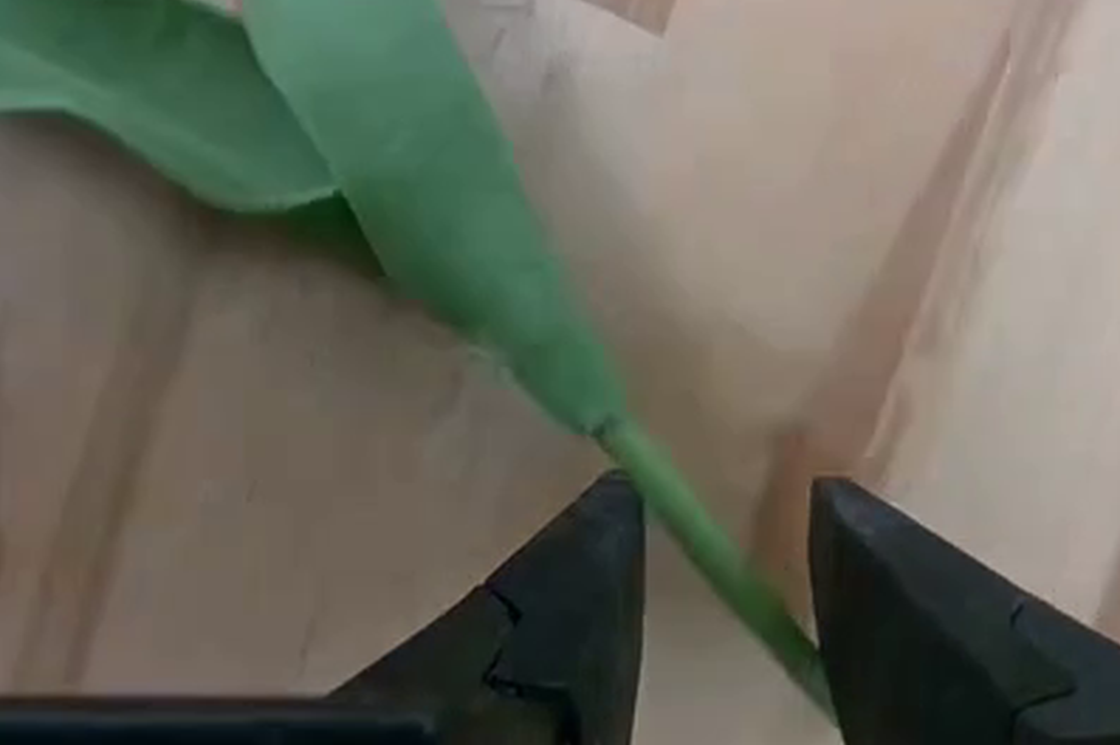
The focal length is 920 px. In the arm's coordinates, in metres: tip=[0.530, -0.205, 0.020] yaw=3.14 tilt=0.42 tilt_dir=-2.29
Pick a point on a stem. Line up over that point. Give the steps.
Stem: at (633, 450)
Going straight down, the gripper lands at: (725, 514)
Gap right in the image: about -0.013 m
Gap up in the image: about 0.009 m
Image right, in the arm's axes = (cos(yaw), sin(yaw)) = (cos(3.14), sin(3.14)) = (-1.000, 0.002)
Image up, in the arm's axes = (-sin(yaw), cos(yaw)) = (-0.002, -1.000)
Move = gap right * image right + gap up * image up = -0.013 * (-1.000, 0.002) + 0.009 * (-0.002, -1.000) = (0.013, -0.009) m
Target = tip + move = (0.530, -0.205) + (0.013, -0.009) = (0.543, -0.214) m
Length of the move = sqrt(0.013^2 + (-0.009)^2) = 0.016 m
Already lined up (within 0.02 m)? 0.016 < 0.02, so yes
